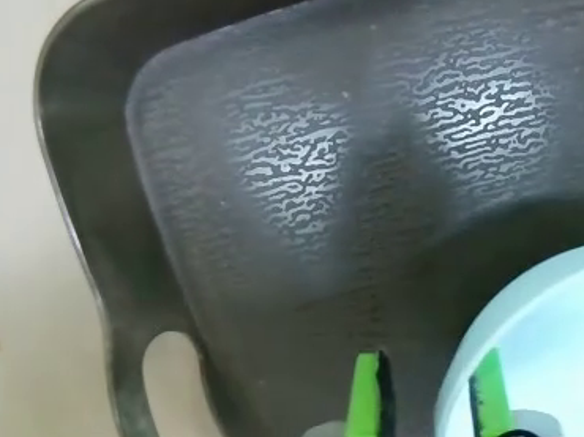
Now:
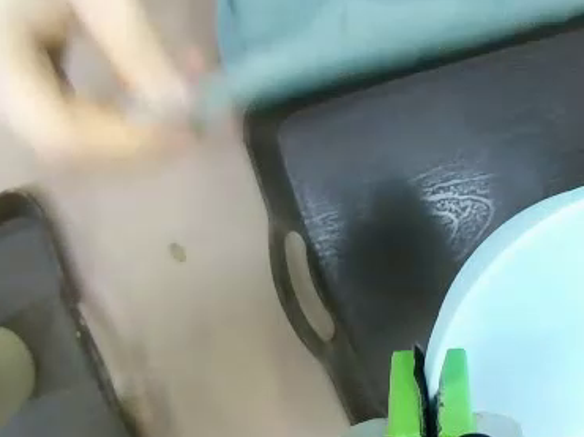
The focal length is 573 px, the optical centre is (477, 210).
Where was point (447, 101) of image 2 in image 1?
[538, 37]
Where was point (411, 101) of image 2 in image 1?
[450, 31]
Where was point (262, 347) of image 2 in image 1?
out of view
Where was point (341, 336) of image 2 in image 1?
out of view
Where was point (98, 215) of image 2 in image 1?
out of view
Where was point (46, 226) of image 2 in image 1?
out of view
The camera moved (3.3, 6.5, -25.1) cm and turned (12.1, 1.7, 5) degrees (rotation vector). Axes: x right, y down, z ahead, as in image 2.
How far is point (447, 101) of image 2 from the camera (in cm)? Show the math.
In image 1: (538, 37)
Lens distortion: too large to triangulate
Depth ≈ 43.2 cm
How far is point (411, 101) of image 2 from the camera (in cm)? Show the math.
In image 1: (450, 31)
Lens distortion: too large to triangulate
Depth ≈ 42.6 cm
